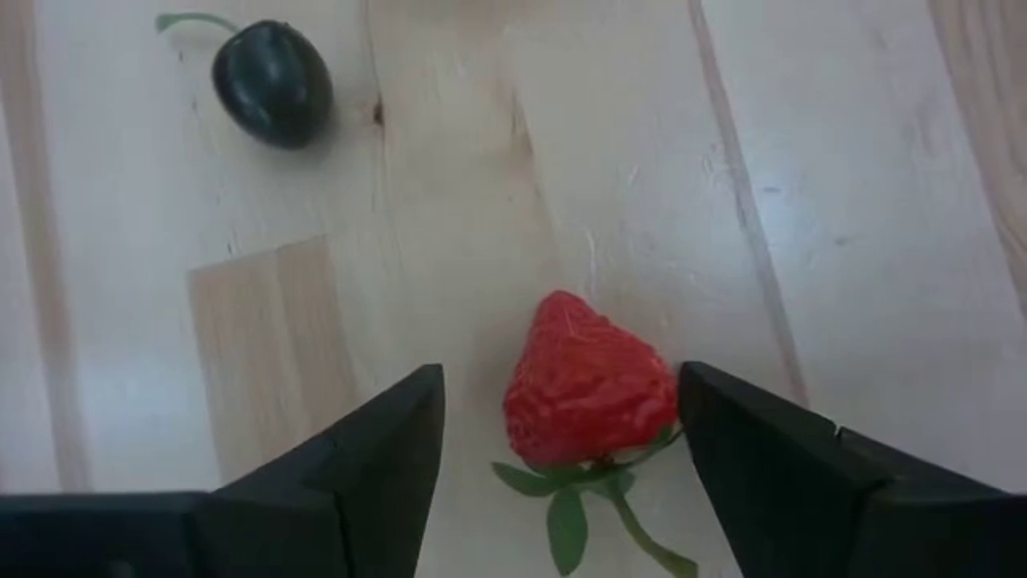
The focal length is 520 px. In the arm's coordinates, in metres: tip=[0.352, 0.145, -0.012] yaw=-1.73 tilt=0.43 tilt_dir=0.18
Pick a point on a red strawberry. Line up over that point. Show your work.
Red strawberry: pixel (589, 403)
Going straight down, the gripper lands at: (565, 381)
Offset right in the image ≈ 0.005 m
Offset up in the image ≈ 0.000 m
Image right, in the arm's axes = (cos(yaw), sin(yaw)) = (cos(-1.73), sin(-1.73)) = (-0.159, -0.987)
Image up, in the arm's axes = (-sin(yaw), cos(yaw)) = (0.987, -0.159)
Move = offset right · image right + offset up · image up = 0.005 · (-0.159, -0.987) + 0.000 · (0.987, -0.159) = (-0.001, -0.005) m
Goal = tip + move = (0.352, 0.145) + (-0.001, -0.005) = (0.351, 0.140) m
Length of the move = √((-0.001)² + (-0.005)²) = 0.005 m
Lined up before the move (within 0.02 m)? 0.005 < 0.02, so yes
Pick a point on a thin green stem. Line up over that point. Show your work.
Thin green stem: pixel (166, 24)
Going straight down, the gripper lands at: (565, 381)
Offset right in the image ≈ -0.102 m
Offset up in the image ≈ 0.087 m
Image right, in the arm's axes = (cos(yaw), sin(yaw)) = (cos(-1.73), sin(-1.73)) = (-0.159, -0.987)
Image up, in the arm's axes = (-sin(yaw), cos(yaw)) = (0.987, -0.159)
Move = offset right · image right + offset up · image up = -0.102 · (-0.159, -0.987) + 0.087 · (0.987, -0.159) = (0.102, 0.087) m
Goal = tip + move = (0.352, 0.145) + (0.102, 0.087) = (0.454, 0.232) m
Length of the move = √(0.102² + 0.087²) = 0.134 m
Lined up before the move (within 0.02 m)? 0.134 ≥ 0.02, so no
